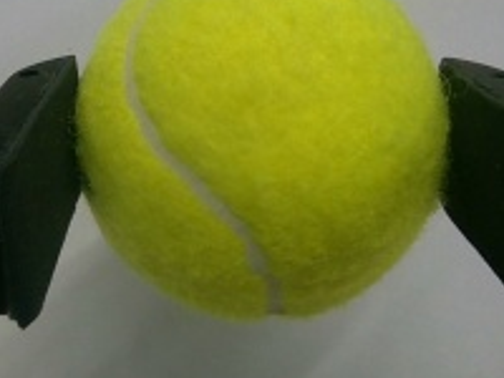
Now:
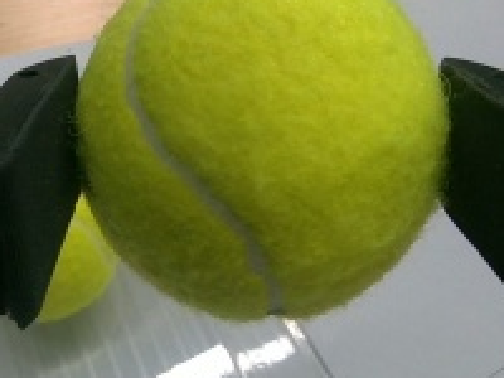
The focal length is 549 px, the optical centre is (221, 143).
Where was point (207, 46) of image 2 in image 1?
moved
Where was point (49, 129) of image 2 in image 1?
on the gripper
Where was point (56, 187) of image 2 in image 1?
on the gripper
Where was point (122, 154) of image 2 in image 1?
moved
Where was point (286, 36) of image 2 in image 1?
moved
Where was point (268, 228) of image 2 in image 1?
moved
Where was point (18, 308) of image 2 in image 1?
on the gripper
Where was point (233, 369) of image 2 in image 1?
out of view
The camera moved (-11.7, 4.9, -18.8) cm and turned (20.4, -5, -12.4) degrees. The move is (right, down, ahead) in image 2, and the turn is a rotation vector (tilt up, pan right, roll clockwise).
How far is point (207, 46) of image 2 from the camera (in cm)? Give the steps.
Same point in image 1: it moved, so can't triangulate
Depth by eye ≈ 8.6 cm
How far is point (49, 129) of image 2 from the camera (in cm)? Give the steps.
Same point in image 1: it moves with the camera, so can't triangulate
Depth by eye ≈ 9.2 cm
